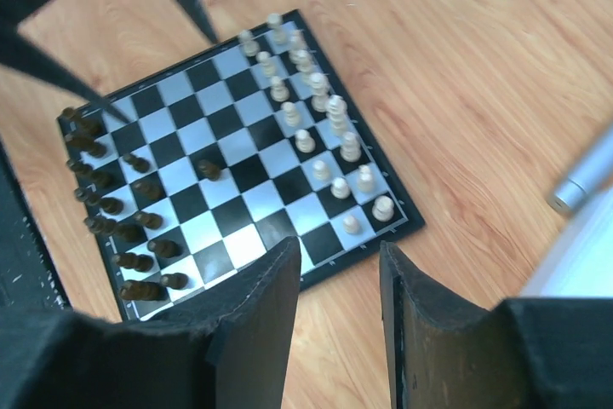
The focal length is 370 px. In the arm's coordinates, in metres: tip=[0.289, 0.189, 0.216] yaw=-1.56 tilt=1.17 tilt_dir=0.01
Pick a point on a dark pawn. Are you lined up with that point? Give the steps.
Dark pawn: at (174, 280)
Where the gripper would land if it went straight down: (348, 284)
Offset right in the picture ≈ -0.153 m
Offset up in the picture ≈ 0.002 m
Picture right, in the arm's axes = (cos(yaw), sin(yaw)) = (cos(-1.56), sin(-1.56)) = (0.011, -1.000)
Picture up, in the arm's axes = (-sin(yaw), cos(yaw)) = (1.000, 0.011)
Move = offset right × picture right + offset up × picture up = -0.153 × (0.011, -1.000) + 0.002 × (1.000, 0.011) = (0.000, 0.153) m
New position = tip + move = (0.289, 0.189) + (0.000, 0.153) = (0.289, 0.342) m
Length of the move = √(0.000² + 0.153²) = 0.153 m
Lined up (within 0.02 m)? 0.153 ≥ 0.02, so no
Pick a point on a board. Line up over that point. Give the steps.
Board: at (202, 110)
Where the gripper would land if it went straight down: (348, 284)
Offset right in the picture ≈ -0.152 m
Offset up in the picture ≈ 0.175 m
Picture right, in the arm's axes = (cos(yaw), sin(yaw)) = (cos(-1.56), sin(-1.56)) = (0.011, -1.000)
Picture up, in the arm's axes = (-sin(yaw), cos(yaw)) = (1.000, 0.011)
Move = offset right × picture right + offset up × picture up = -0.152 × (0.011, -1.000) + 0.175 × (1.000, 0.011) = (0.173, 0.154) m
New position = tip + move = (0.289, 0.189) + (0.173, 0.154) = (0.462, 0.343) m
Length of the move = √(0.173² + 0.154²) = 0.232 m
Already lined up (within 0.02 m)? 0.232 ≥ 0.02, so no
